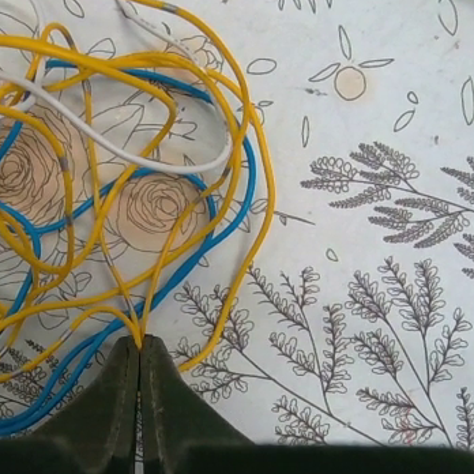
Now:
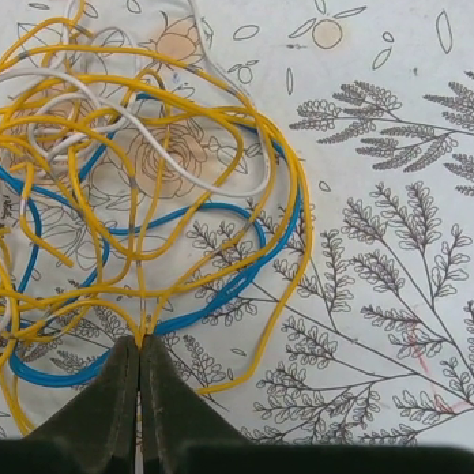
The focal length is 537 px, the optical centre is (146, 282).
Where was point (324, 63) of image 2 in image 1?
[344, 116]
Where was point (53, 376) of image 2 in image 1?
out of view
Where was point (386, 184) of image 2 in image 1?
[395, 259]
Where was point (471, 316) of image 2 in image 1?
[463, 403]
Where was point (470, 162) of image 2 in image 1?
out of view
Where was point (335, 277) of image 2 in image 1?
[334, 355]
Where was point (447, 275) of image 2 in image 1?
[444, 360]
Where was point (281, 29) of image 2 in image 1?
[301, 69]
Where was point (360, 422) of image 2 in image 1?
out of view
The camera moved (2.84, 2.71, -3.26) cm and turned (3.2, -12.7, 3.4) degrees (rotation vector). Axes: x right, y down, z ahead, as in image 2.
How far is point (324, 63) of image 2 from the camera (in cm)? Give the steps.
Same point in image 1: (344, 116)
Lens distortion: small
Without the rotation = (344, 116) rotated by (-3.2, 12.7, -3.4) degrees = (478, 115)
Disparity in x = 478 − 324 = 154 px
Pixels from centre = 478 − 146 = 332 px
Depth = (focal length × move right − pixels from centre × move ahead) / disparity = (537 × 2.84 − 332 × (-3.26)) / 154 = (1525.08 − (-1082.32)) / 154 = 2607.4 / 154 = 16.9 cm
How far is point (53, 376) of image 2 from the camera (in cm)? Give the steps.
Same point in image 1: out of view, so can't triangulate
Depth by eye ≈ 18.9 cm
